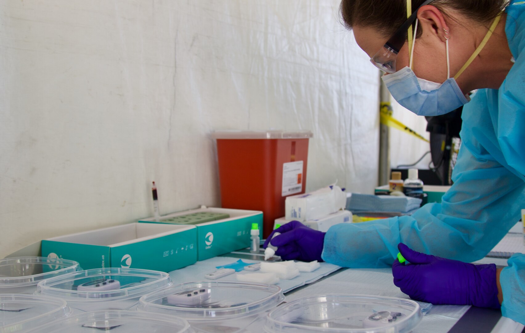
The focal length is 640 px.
depth to the purple nitrile glove at 445,280 ... 0.844 m.
distance from camera to the clear plastic container lid at 213,300 ... 0.782 m.
the point at 44,26 depth from viewpoint ... 0.977 m.
the red sharps container at 261,170 z-depth ... 1.265 m.
the teal cardboard box at 128,247 depth estimate ... 0.923 m.
the point at 43,11 behind the plastic petri-style container at 116,324 (depth) ... 0.265 m.
the point at 462,196 z distance from camera ... 1.014 m.
distance camera to the point at 3,99 ... 0.931 m.
